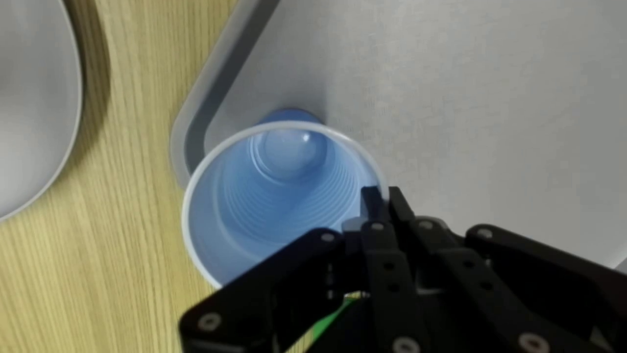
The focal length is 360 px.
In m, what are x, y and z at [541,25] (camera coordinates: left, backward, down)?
(-0.154, -0.245, -0.103)

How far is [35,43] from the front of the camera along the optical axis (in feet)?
0.748

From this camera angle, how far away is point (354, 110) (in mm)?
260

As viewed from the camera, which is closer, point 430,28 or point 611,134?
point 430,28

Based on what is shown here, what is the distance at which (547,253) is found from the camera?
112 millimetres

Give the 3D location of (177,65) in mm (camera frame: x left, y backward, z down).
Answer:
(94, -243, -76)

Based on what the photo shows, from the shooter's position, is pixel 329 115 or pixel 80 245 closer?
pixel 329 115

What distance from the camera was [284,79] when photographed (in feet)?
0.816

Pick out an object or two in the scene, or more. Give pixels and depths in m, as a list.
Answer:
- blue cup (274, 195): 0.253 m

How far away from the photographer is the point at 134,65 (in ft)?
0.792

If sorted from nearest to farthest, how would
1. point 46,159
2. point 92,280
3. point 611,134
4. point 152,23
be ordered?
point 152,23, point 46,159, point 611,134, point 92,280

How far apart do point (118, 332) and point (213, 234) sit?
0.732 ft

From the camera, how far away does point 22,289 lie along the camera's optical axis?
0.997ft

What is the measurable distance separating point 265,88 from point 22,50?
6.08 inches

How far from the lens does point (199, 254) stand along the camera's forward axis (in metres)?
0.170

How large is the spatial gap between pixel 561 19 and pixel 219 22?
231mm

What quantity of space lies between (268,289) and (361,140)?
189 mm

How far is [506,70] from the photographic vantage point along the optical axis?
0.840 feet
